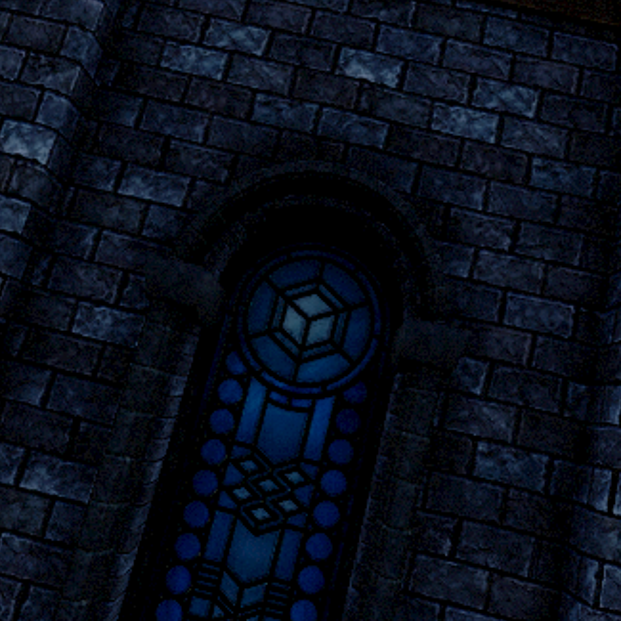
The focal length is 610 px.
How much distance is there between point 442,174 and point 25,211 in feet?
6.83

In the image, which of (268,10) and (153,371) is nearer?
(153,371)

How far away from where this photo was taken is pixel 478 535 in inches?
114

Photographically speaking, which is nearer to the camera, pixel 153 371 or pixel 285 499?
pixel 153 371

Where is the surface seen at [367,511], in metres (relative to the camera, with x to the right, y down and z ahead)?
(0.27, 0.94, 2.93)

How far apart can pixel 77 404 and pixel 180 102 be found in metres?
1.66

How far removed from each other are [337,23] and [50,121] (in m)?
1.61

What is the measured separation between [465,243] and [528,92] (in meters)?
0.93

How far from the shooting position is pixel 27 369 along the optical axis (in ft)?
10.0

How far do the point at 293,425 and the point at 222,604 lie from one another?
38.6 inches

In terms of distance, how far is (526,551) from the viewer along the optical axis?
288 centimetres

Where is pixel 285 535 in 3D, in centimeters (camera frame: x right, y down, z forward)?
(-13, 119, 334)

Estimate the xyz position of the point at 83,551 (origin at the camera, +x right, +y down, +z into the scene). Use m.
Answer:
(-0.96, 1.01, 2.66)

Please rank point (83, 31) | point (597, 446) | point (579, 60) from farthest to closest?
point (579, 60) → point (83, 31) → point (597, 446)

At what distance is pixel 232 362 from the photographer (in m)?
3.49

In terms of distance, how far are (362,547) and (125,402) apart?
126 cm

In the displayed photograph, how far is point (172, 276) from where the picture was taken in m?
2.81

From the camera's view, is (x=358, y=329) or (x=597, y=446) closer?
(x=597, y=446)

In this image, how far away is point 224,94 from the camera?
327 centimetres

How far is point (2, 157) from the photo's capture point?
2929mm

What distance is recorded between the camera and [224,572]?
10.9 ft

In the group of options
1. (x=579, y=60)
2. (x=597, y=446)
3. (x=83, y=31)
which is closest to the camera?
(x=597, y=446)

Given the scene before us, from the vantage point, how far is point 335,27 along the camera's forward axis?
3.32 meters
